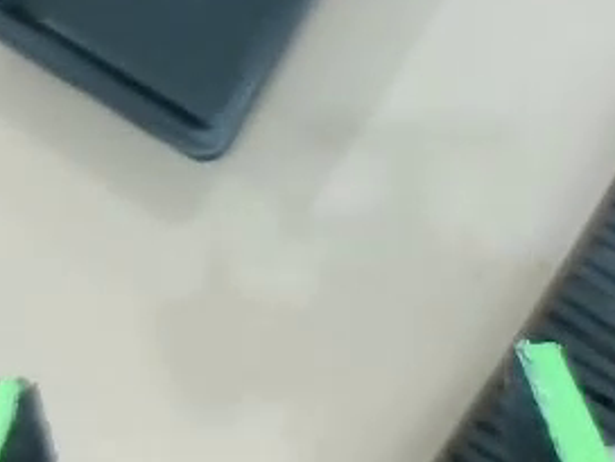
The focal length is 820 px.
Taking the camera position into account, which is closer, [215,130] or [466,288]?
[215,130]

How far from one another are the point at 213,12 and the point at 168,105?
0.041 metres

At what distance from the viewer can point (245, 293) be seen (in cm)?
32.0

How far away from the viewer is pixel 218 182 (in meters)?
0.319

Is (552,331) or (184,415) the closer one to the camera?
(552,331)

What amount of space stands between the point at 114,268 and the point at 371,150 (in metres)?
0.113

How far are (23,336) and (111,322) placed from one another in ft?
0.132

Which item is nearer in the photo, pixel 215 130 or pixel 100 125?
pixel 215 130

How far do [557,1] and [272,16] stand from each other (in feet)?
0.374

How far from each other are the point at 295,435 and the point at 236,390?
0.097 feet

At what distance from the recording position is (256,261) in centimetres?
31.9

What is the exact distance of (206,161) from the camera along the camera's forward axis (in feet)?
1.044

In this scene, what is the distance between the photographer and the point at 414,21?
1.021 feet

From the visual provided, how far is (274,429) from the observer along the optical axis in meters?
0.322

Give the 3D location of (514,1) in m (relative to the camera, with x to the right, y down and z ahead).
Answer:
(0.082, -0.090, 0.308)

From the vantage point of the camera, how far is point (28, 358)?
1.074 ft

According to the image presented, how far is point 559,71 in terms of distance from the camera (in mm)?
308

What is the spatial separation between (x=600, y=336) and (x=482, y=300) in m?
0.048

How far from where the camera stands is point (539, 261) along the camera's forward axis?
0.312 metres

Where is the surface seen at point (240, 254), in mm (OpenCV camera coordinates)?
(-26, 9, 319)

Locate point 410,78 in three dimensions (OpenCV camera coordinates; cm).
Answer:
(4.0, -5.9, 31.2)
